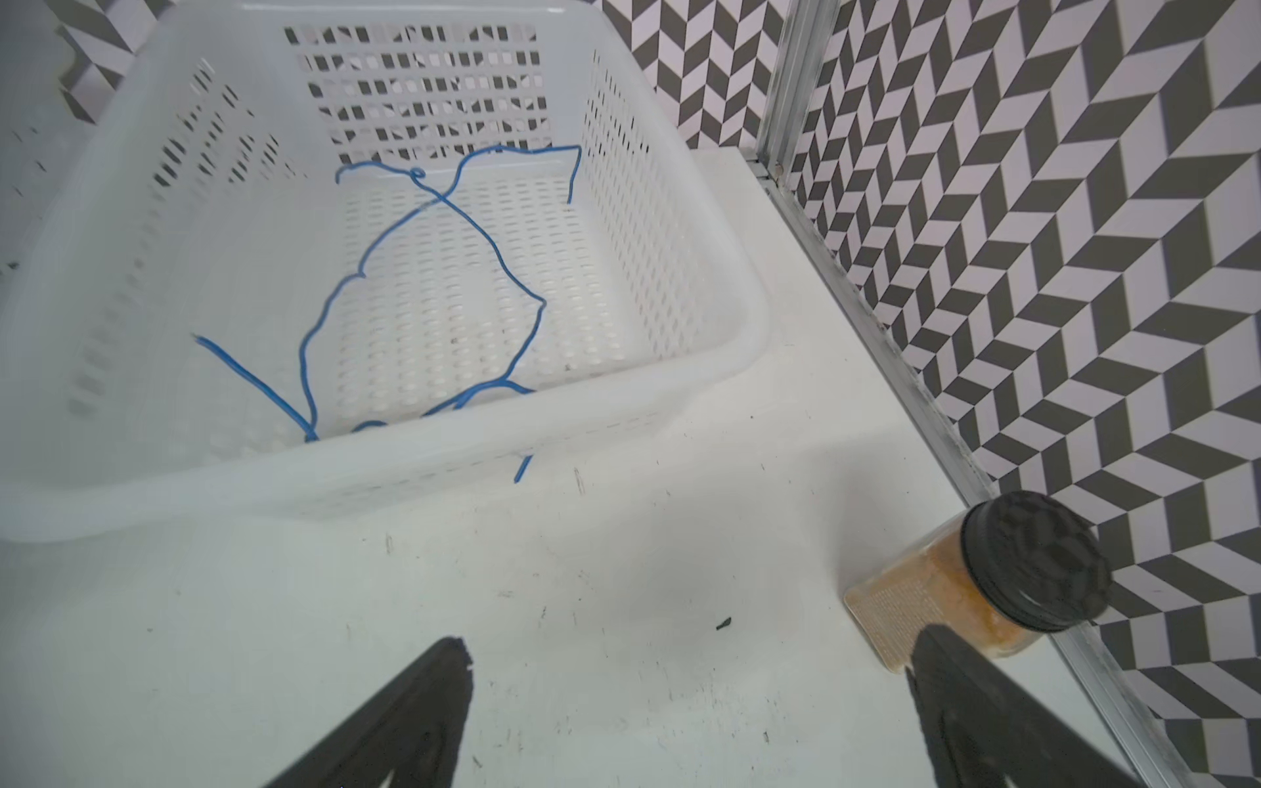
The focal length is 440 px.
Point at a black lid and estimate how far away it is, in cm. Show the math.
Position in the image: (1035, 562)
Edge pixels: (977, 586), (1093, 536)
Size in the image = sqrt((1093 - 977)^2 + (586 - 536)^2) = 126 px
Physical size: about 4.6 cm
Distance = focal length * physical size / size in the image = 440 * 4.6 / 126 = 16.1 cm
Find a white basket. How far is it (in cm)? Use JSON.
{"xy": [207, 234], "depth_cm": 26.6}
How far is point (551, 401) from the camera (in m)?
0.181
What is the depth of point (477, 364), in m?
0.306
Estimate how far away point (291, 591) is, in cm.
22.6
